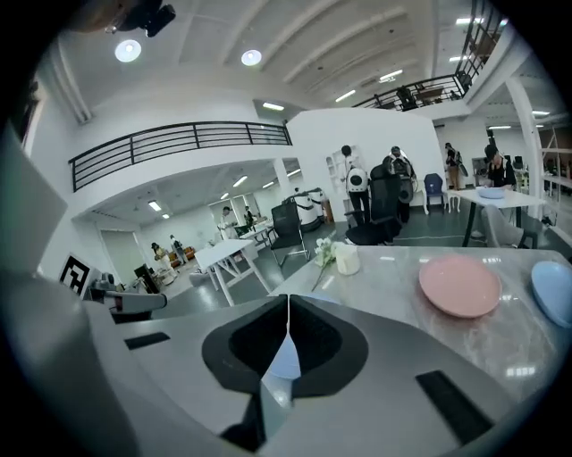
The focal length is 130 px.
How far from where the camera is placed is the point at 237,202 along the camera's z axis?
20.438 ft

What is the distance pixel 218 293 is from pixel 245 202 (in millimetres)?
4975

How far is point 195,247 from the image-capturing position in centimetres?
567.9

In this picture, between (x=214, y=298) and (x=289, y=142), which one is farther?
(x=289, y=142)

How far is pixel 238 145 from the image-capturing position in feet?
10.076

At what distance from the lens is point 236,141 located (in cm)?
318.5

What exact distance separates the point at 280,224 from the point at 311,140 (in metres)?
3.128

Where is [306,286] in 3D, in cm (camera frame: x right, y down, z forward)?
(6.5, 22.0, 49.2)

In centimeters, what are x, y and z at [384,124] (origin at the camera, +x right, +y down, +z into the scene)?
(223.8, -247.5, 226.4)

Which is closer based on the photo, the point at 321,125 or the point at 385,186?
the point at 385,186

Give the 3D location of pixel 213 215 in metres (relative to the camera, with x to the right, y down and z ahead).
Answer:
(-3.770, -0.716, 6.148)

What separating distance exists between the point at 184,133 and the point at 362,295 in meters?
4.106

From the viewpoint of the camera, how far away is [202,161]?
2.483 metres

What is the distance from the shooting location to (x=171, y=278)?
3726 mm

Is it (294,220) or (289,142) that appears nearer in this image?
(294,220)

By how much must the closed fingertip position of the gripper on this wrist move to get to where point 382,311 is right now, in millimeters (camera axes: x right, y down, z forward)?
(253, 160, 173)

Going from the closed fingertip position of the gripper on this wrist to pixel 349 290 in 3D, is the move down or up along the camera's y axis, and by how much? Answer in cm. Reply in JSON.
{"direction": "down", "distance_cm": 14.6}

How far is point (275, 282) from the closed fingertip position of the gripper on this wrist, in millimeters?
1925

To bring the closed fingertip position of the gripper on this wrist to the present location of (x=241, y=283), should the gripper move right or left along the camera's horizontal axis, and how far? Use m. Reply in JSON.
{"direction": "left", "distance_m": 0.794}

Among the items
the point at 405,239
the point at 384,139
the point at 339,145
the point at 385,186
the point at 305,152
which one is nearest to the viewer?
the point at 385,186

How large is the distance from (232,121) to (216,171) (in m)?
1.500

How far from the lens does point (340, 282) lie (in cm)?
44.9

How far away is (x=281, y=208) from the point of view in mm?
2290

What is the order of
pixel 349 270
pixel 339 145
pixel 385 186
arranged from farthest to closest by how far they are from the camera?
pixel 339 145, pixel 385 186, pixel 349 270

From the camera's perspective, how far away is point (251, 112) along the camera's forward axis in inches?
137.07

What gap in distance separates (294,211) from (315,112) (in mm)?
3440

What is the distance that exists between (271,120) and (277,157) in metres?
2.905
